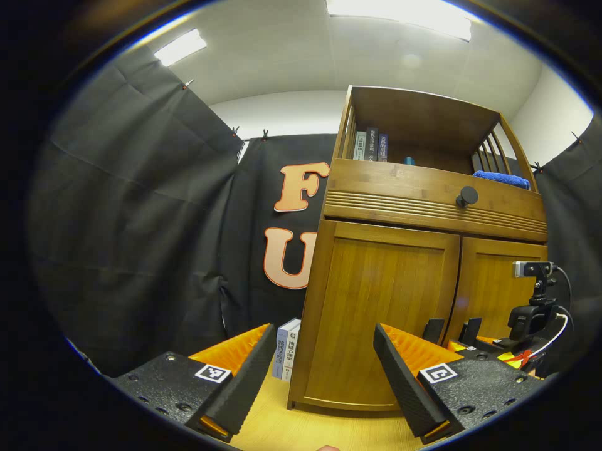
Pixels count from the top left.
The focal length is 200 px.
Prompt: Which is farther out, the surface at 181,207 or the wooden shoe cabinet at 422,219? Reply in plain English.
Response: Probably the surface at 181,207.

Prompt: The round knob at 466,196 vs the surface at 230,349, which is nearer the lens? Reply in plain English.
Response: The surface at 230,349, by the look of it.

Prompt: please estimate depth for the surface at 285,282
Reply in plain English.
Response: It's 93.1 cm away.

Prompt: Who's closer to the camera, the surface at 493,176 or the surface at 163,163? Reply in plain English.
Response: the surface at 493,176

